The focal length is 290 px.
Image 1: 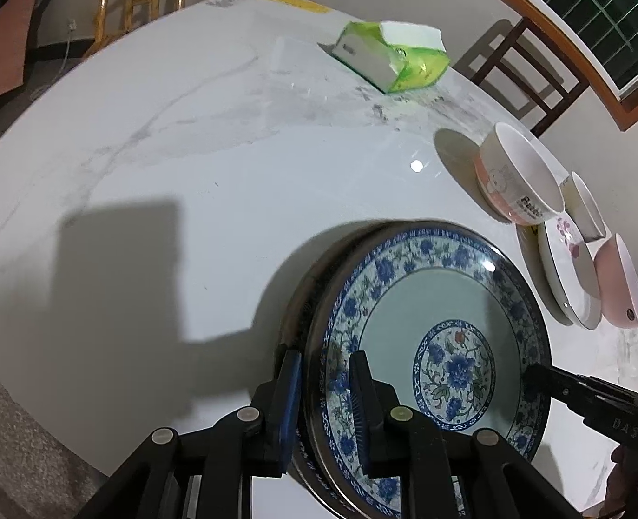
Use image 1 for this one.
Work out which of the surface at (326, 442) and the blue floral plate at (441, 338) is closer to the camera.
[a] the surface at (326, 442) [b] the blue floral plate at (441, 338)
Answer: [a] the surface at (326, 442)
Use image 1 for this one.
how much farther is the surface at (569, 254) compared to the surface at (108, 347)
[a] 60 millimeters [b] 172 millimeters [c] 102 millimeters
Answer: [b] 172 millimeters
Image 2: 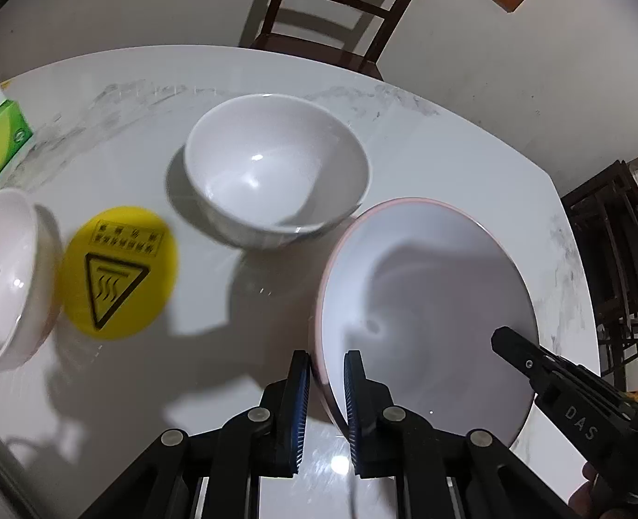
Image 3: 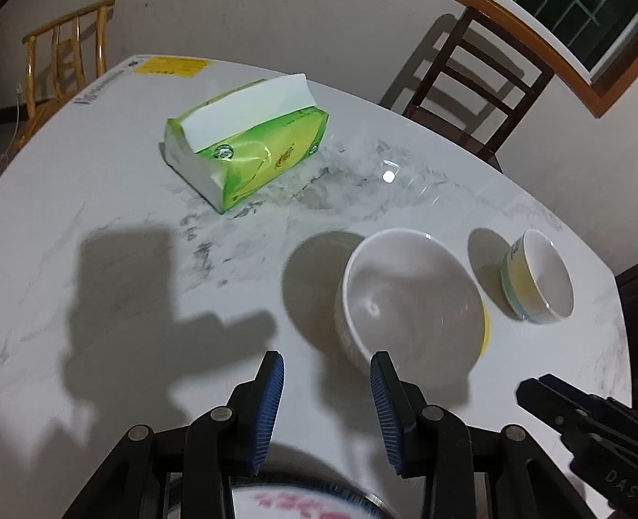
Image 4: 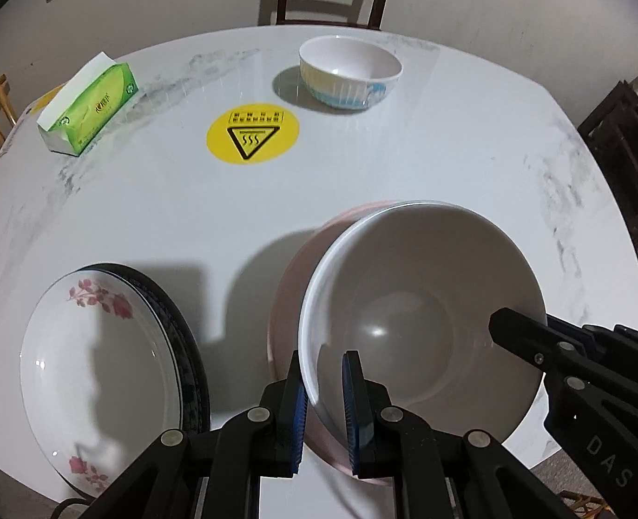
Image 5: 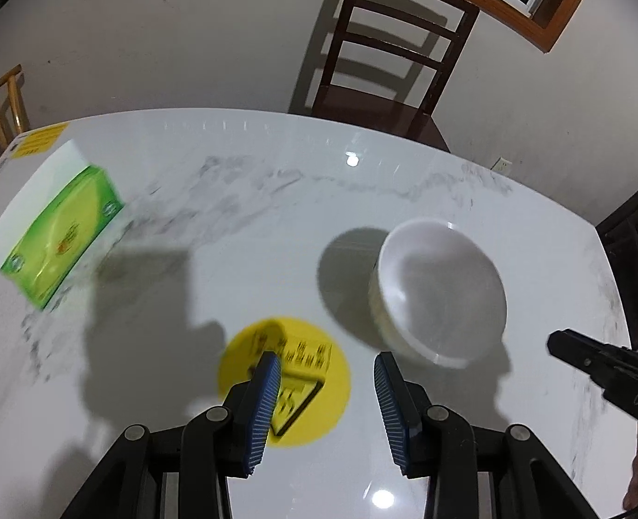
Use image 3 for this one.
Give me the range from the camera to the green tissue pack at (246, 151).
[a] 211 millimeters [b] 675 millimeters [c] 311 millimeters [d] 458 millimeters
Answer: [a] 211 millimeters
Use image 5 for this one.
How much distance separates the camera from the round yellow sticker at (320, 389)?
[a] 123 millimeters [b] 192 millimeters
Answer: [b] 192 millimeters
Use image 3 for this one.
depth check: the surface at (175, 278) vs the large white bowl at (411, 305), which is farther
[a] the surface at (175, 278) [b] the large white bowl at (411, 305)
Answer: [b] the large white bowl at (411, 305)
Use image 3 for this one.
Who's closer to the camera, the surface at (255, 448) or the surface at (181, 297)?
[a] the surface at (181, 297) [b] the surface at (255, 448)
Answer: [b] the surface at (255, 448)
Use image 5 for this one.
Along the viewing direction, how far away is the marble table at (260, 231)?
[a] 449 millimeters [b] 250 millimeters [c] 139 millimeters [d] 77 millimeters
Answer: [b] 250 millimeters
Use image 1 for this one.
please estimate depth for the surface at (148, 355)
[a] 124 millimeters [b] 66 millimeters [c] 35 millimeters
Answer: [a] 124 millimeters
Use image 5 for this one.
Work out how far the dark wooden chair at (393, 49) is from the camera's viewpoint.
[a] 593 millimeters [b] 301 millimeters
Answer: [a] 593 millimeters
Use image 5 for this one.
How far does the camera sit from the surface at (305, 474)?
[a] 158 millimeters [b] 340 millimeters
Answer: [a] 158 millimeters
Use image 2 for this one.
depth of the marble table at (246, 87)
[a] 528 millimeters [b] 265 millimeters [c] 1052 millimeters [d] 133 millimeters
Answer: [b] 265 millimeters
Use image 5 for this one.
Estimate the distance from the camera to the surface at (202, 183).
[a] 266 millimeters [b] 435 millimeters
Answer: [a] 266 millimeters
